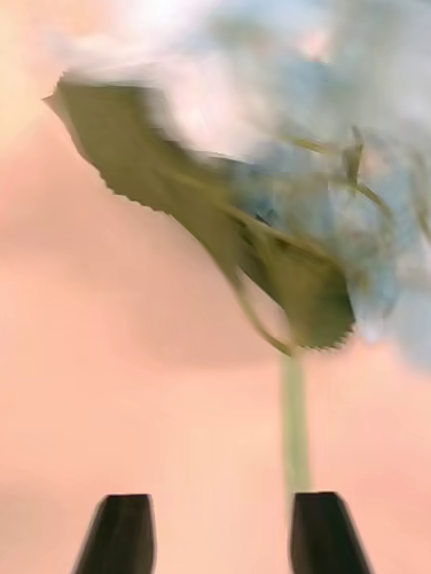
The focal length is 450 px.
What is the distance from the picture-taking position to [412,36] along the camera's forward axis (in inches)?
7.76

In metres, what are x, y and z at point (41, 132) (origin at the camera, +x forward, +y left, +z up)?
(0.195, 0.076, 0.068)

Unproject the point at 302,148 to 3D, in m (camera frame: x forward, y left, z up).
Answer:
(0.194, -0.037, 0.060)

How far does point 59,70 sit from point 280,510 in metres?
0.232

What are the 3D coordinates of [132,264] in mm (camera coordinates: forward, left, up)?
(205, 38, 10)

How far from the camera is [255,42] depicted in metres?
0.194

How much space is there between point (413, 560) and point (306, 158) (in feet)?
0.700

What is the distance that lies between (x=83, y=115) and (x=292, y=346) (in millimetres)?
140

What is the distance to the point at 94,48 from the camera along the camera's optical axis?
191 millimetres

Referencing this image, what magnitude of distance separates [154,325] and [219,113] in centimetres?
10.0

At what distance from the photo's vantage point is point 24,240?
0.660 ft

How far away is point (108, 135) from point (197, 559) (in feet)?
0.690

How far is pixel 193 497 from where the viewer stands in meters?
0.224

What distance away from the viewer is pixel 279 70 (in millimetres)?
196

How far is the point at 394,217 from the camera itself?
0.665ft

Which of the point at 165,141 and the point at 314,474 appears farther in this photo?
the point at 314,474

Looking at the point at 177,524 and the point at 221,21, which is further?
the point at 177,524

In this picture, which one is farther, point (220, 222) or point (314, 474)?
point (314, 474)

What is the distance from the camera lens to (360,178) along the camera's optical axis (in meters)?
0.197

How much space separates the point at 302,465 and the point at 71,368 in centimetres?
12.2

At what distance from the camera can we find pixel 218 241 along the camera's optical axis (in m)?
0.190
